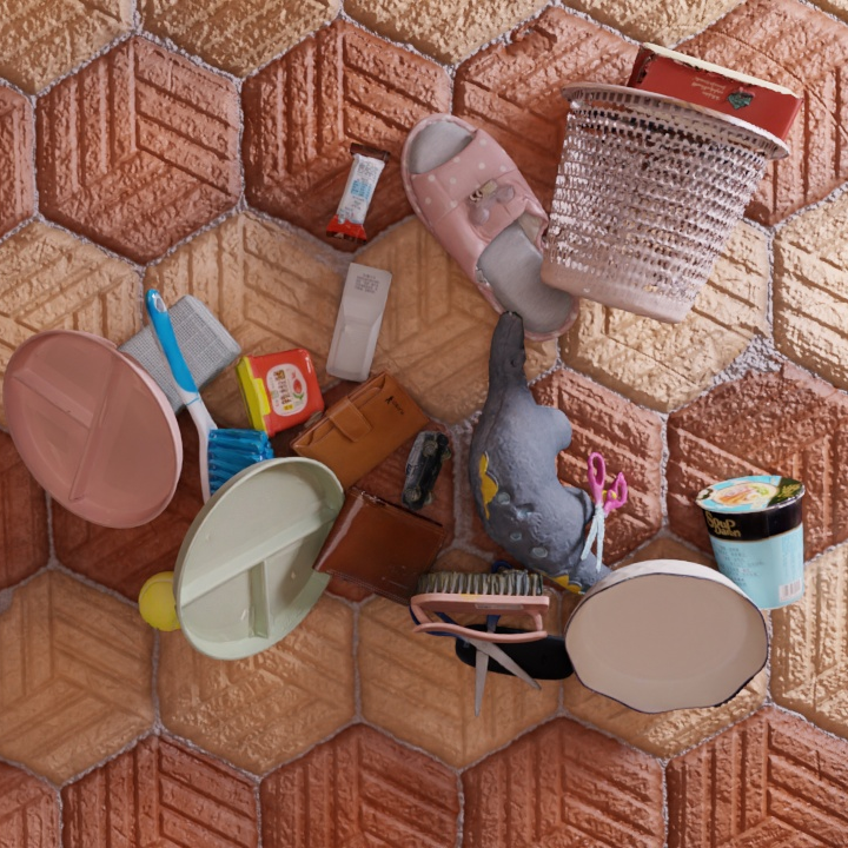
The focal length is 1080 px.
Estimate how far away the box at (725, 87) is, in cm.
111.0
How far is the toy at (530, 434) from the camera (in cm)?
115.0
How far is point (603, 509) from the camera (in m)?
1.131
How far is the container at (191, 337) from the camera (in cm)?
115.8
